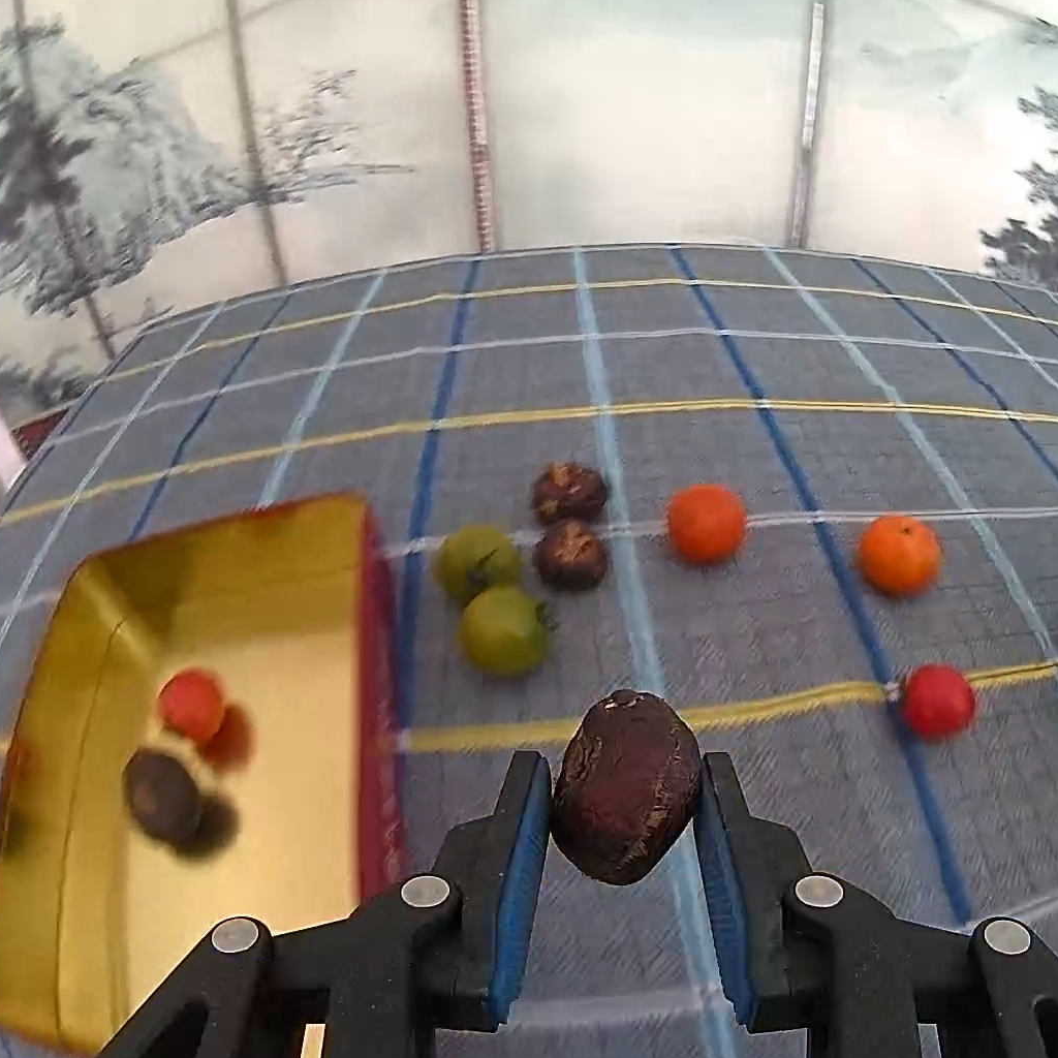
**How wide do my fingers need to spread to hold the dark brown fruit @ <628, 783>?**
2.6 centimetres wide.

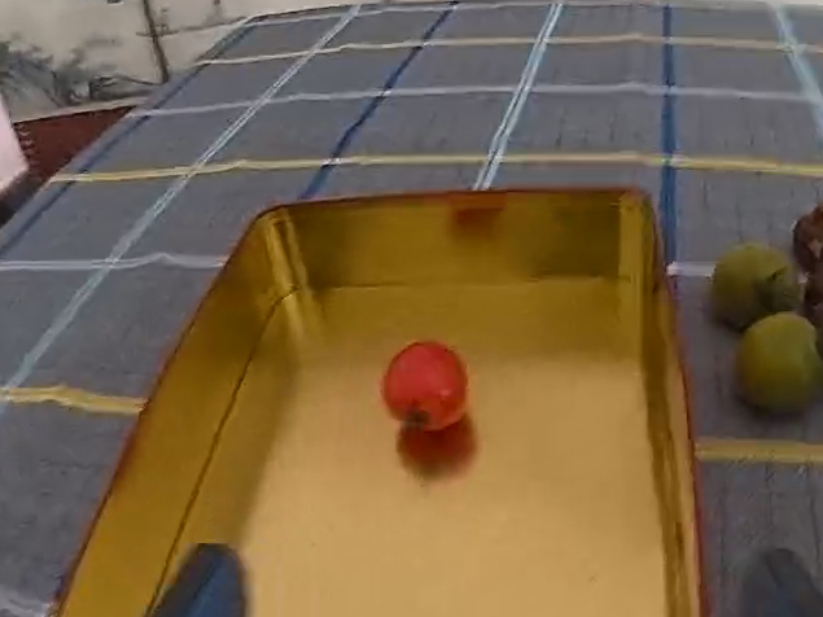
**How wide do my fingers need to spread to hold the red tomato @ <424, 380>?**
3.1 centimetres wide.

